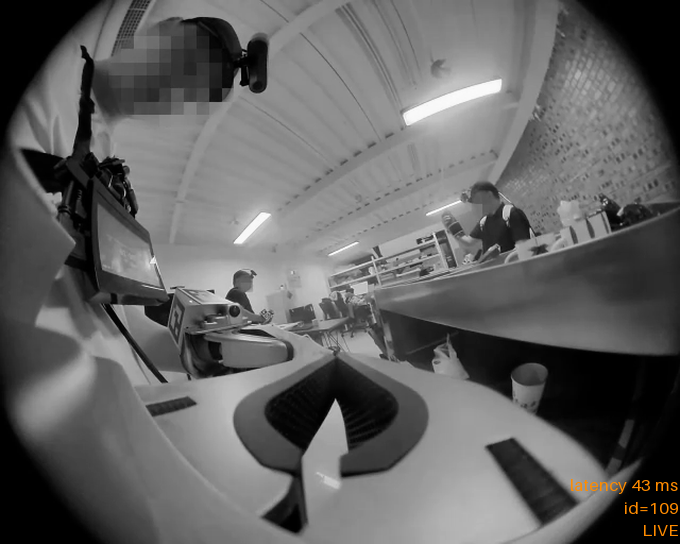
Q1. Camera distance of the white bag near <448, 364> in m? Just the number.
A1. 0.36

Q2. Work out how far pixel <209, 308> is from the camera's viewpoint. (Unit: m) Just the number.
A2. 0.17

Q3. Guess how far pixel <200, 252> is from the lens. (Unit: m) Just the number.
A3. 2.79

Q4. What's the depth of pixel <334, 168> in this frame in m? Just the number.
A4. 2.10

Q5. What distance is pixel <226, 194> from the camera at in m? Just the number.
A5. 1.95

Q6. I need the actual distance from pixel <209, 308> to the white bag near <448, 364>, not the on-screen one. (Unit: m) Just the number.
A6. 0.55

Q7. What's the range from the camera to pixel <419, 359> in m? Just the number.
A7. 0.52

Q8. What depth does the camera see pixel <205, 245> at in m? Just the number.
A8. 2.90

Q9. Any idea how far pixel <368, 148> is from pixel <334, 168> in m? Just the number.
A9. 0.56

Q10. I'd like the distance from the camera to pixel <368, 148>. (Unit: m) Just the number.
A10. 1.82

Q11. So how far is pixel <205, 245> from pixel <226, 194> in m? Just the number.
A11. 1.69

